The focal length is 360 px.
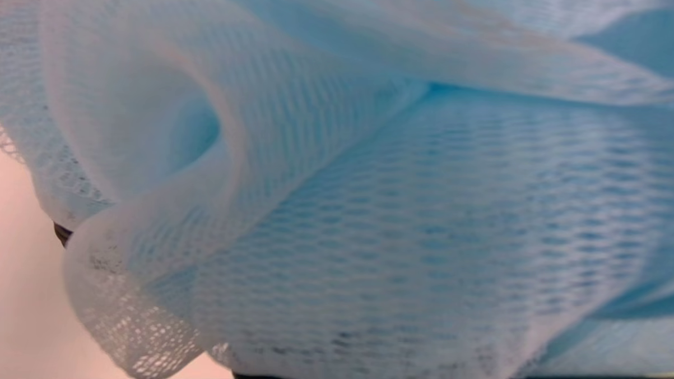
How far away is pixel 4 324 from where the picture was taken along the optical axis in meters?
0.29

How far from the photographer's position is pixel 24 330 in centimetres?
29.0

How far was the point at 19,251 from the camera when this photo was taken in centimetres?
29.7

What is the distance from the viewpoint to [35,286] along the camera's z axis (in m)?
0.29

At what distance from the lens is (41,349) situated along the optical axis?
0.946 feet

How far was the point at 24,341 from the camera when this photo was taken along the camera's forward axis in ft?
0.95

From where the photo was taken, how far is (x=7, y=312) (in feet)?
0.95

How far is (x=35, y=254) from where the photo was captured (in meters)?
0.30

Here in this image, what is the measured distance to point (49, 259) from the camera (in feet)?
0.97
